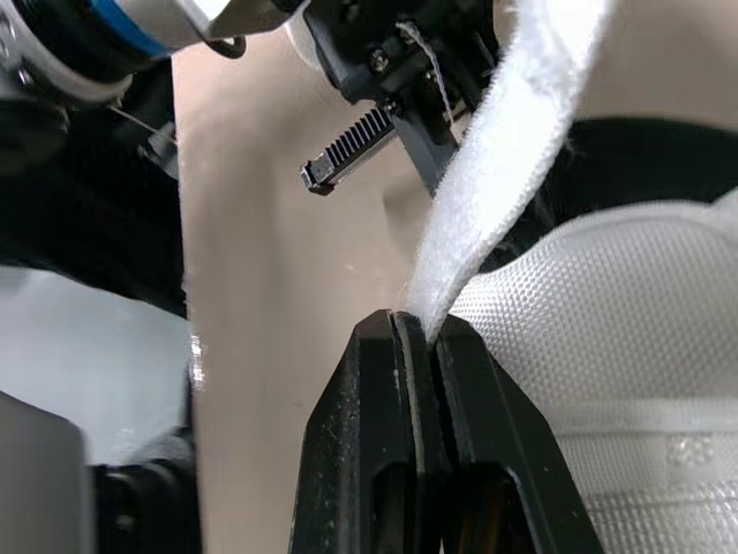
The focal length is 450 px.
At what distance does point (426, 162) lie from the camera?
13.2 cm

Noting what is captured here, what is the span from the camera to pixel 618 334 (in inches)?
3.57

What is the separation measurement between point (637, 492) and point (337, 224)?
0.156 metres

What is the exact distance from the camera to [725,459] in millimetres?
78

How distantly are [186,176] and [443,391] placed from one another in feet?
0.891

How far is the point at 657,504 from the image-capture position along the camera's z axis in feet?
0.261

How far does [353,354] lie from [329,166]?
0.111 m

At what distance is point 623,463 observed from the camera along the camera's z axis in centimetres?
8.3

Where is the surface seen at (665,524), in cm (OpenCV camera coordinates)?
(5.3, 4.3, 7.8)

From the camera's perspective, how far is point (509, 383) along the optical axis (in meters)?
0.066

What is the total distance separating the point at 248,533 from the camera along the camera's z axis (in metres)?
0.190

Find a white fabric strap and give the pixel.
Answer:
(507, 173)

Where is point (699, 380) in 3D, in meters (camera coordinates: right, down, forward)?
(0.063, 0.019, 0.084)

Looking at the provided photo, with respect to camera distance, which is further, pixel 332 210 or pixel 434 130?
pixel 332 210

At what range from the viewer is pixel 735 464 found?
7.7 centimetres

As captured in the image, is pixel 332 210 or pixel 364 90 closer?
pixel 364 90

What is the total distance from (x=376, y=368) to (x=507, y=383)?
0.019m

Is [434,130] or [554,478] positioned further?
[434,130]
